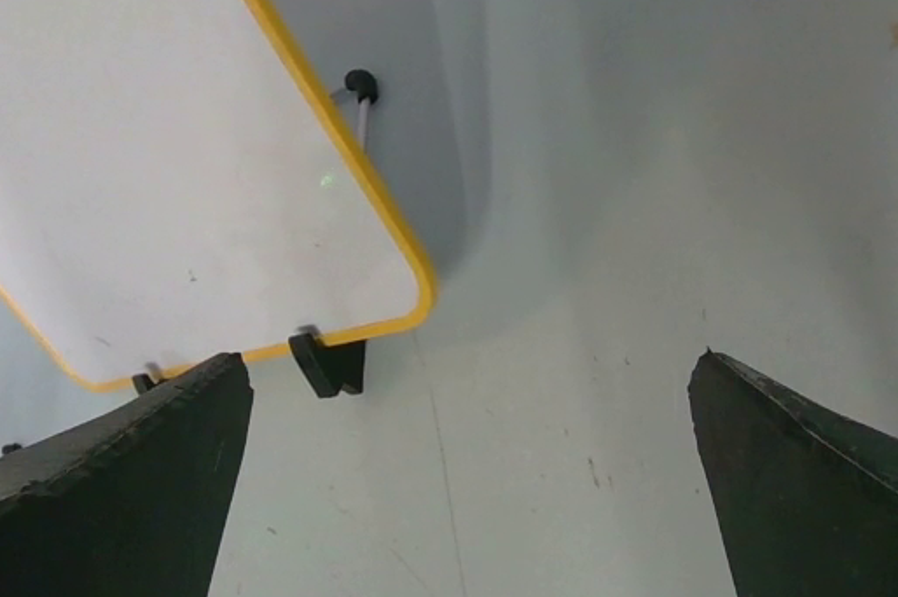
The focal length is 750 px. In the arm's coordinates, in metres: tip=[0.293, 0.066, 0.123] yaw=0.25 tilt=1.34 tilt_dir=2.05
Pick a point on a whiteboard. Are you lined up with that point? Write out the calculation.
Whiteboard: pixel (23, 14)
Spot straight below the gripper: (726, 435)
Gap right in the picture ≈ -0.197 m
Gap up in the picture ≈ 0.171 m
Picture right, in the arm's axes = (cos(yaw), sin(yaw)) = (cos(0.25), sin(0.25)) = (0.969, 0.247)
Picture up, in the arm's axes = (-sin(yaw), cos(yaw)) = (-0.247, 0.969)
Move = gap right * picture right + gap up * picture up = -0.197 * (0.969, 0.247) + 0.171 * (-0.247, 0.969) = (-0.233, 0.117) m
New position = tip + move = (0.293, 0.066) + (-0.233, 0.117) = (0.060, 0.183) m
Length of the move = sqrt((-0.233)^2 + 0.117^2) = 0.261 m
Lined up (within 0.02 m)? 0.261 >= 0.02, so no
